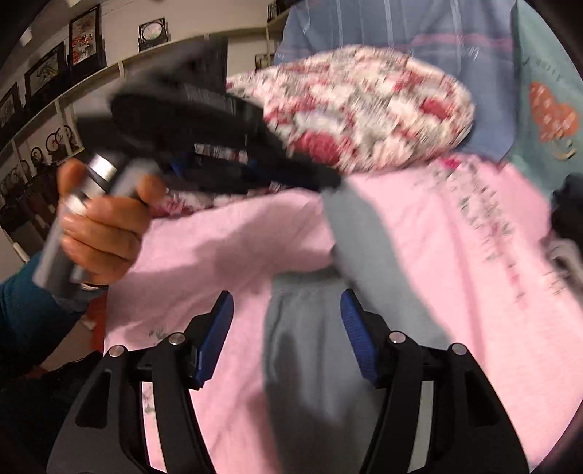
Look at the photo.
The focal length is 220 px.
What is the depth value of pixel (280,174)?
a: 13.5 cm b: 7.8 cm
a
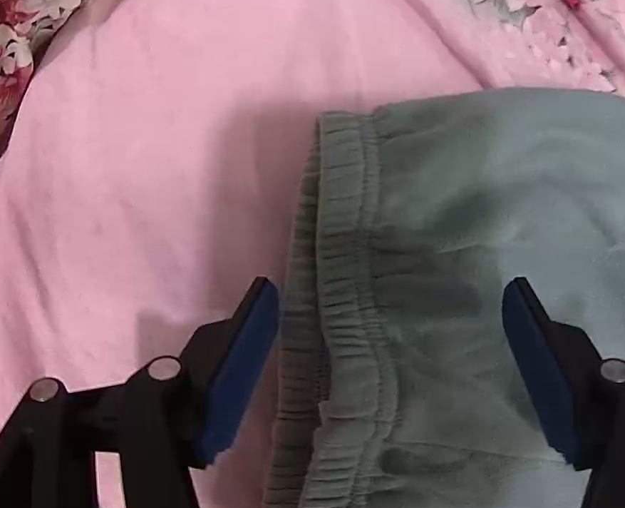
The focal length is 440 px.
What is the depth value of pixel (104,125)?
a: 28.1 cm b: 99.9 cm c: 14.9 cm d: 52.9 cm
c
